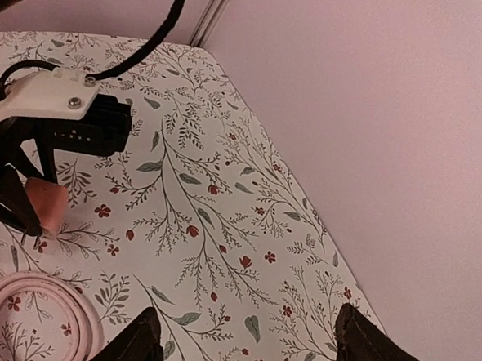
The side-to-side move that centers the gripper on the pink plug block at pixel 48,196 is 16 cm left.
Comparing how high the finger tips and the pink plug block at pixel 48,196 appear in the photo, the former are lower.
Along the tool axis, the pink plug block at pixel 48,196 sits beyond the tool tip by 11 cm.
